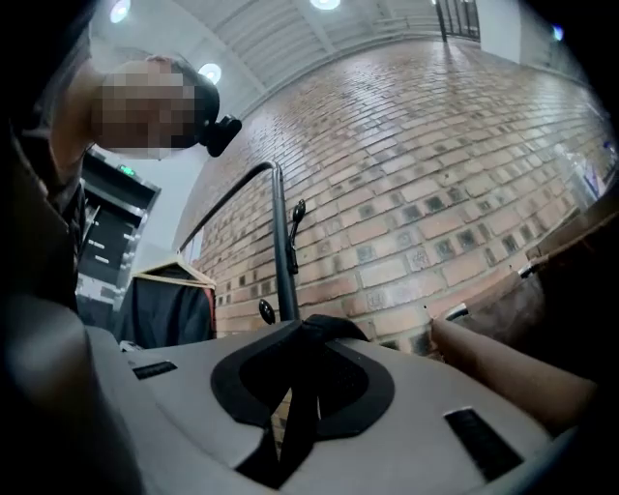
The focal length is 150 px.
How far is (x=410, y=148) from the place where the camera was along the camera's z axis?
400mm

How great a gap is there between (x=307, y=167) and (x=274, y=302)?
23.26 inches

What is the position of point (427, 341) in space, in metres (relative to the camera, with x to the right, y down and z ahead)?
(0.257, 0.208, 0.237)

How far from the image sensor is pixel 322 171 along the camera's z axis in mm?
571

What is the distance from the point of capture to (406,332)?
26.8 centimetres

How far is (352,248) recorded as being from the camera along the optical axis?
40.2 centimetres

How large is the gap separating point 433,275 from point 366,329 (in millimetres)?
205

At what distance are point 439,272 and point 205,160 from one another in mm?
4418

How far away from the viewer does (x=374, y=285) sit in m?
0.34

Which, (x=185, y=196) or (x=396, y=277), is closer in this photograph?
(x=396, y=277)

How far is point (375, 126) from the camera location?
1.688 ft

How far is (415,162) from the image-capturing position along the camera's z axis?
1.240 ft

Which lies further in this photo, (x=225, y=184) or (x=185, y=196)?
(x=185, y=196)

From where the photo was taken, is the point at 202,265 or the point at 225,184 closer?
the point at 202,265

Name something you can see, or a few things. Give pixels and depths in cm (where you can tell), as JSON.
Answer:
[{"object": "knob", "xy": [267, 312], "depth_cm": 19.2}, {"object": "black bag strap", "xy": [302, 407]}, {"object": "hanger", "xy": [177, 277]}]

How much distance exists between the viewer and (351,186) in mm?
475

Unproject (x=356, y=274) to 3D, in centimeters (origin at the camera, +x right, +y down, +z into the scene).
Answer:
(12.3, 7.2, 37.5)

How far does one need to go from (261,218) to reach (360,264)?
1.660ft
